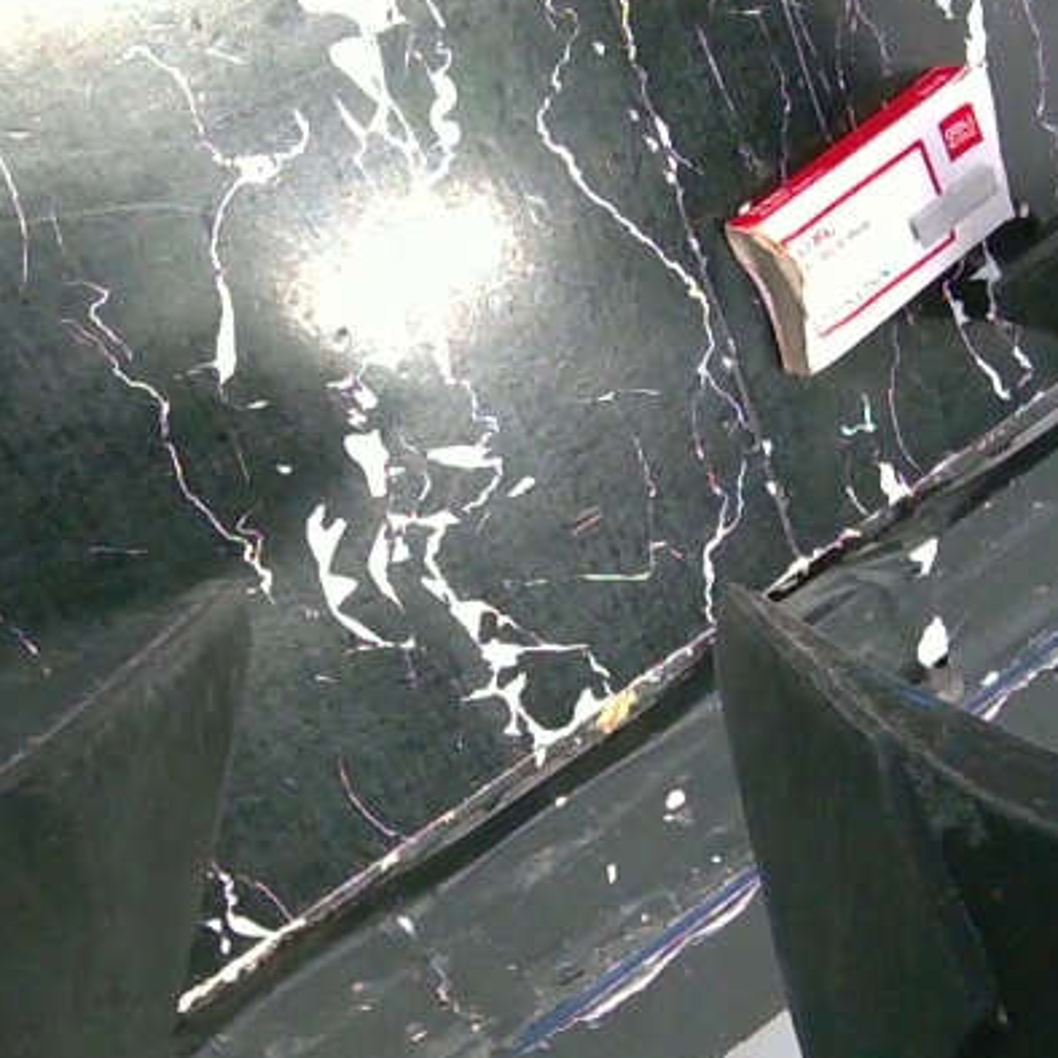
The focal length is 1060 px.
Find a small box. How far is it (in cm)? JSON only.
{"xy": [874, 221], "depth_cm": 23.5}
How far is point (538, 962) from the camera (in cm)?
27.8
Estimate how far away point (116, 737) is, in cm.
9.7
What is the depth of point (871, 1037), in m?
0.089
